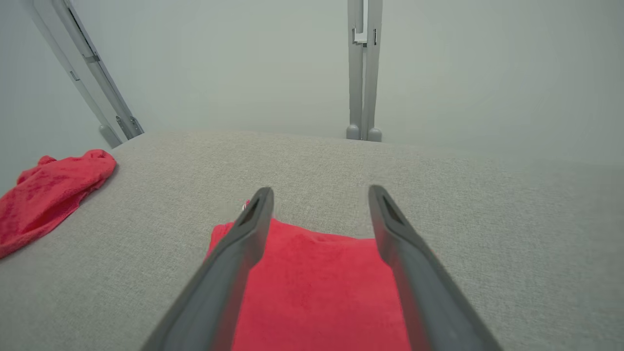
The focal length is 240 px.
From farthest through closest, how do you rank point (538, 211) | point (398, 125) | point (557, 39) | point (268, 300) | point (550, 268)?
point (398, 125) → point (557, 39) → point (538, 211) → point (550, 268) → point (268, 300)

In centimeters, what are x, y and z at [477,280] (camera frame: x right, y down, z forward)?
(15.5, 9.9, 22.3)

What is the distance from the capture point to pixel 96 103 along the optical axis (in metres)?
0.958

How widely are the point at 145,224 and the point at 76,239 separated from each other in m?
0.103

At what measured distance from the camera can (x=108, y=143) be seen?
1.012 metres

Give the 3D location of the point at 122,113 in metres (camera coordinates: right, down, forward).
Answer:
(-0.861, -0.278, 1.063)

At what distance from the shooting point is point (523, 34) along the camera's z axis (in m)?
0.486

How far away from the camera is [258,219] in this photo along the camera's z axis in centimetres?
8.9

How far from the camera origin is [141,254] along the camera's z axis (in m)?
0.287

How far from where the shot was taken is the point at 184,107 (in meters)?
0.954

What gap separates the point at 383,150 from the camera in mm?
415

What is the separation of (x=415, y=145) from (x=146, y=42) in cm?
97.0

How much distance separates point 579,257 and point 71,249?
0.599 metres

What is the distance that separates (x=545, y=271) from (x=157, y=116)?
49.93 inches

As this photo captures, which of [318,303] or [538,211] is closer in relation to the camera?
[318,303]

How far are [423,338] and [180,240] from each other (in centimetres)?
30.9

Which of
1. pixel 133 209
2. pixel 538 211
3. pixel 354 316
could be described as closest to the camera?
pixel 354 316

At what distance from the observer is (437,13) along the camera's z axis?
0.514 m

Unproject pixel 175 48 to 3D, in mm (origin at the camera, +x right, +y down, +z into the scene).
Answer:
(-465, -428, 799)

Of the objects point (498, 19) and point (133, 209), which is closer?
point (133, 209)

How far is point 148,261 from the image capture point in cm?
27.8

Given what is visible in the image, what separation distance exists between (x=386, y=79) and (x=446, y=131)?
22.2 cm

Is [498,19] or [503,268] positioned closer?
[503,268]
